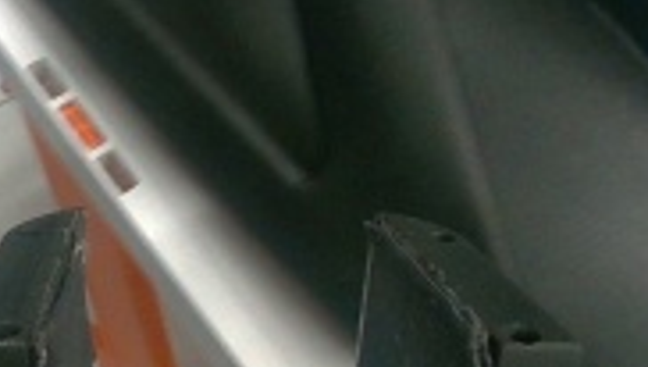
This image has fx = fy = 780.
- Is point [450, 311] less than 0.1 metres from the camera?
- Yes.
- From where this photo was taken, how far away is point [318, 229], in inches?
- 6.0 inches.
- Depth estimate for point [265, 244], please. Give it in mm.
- 158 millimetres.
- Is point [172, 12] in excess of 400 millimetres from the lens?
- No.
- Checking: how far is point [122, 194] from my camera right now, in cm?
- 15.6 centimetres.
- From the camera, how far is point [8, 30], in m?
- 0.162 metres.
